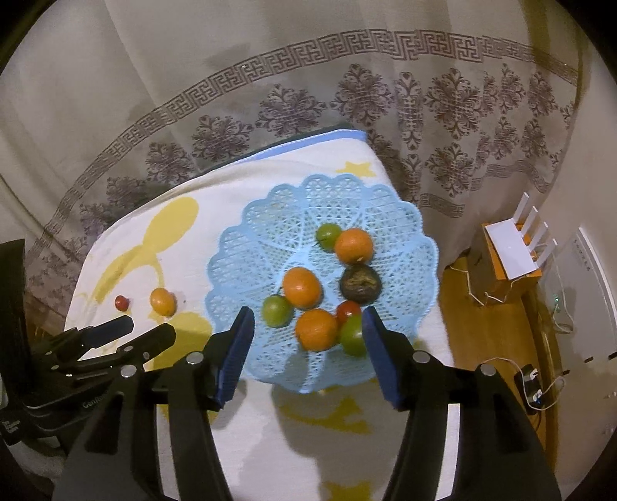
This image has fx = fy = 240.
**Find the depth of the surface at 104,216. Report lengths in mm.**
538

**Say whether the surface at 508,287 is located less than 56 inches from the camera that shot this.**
yep

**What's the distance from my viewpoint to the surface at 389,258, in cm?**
22.6

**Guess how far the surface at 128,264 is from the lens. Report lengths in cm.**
38.1

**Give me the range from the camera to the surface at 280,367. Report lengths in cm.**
17.6

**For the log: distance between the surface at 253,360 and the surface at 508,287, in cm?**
83.6

